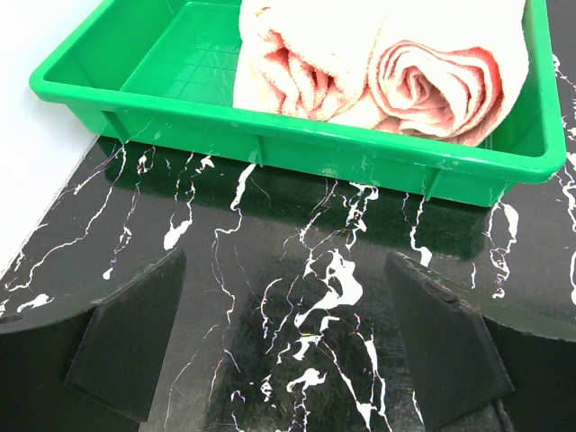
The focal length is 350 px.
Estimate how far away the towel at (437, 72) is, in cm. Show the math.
Real size: about 9.5 cm
Edges: (368, 72), (526, 72)
Size in the image = 526 - 368 = 158 px
Distance = focal length * real size / size in the image = 350 * 9.5 / 158 = 21.0 cm
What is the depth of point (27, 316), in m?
0.078
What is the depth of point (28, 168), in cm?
28.8
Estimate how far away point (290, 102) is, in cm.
24.6
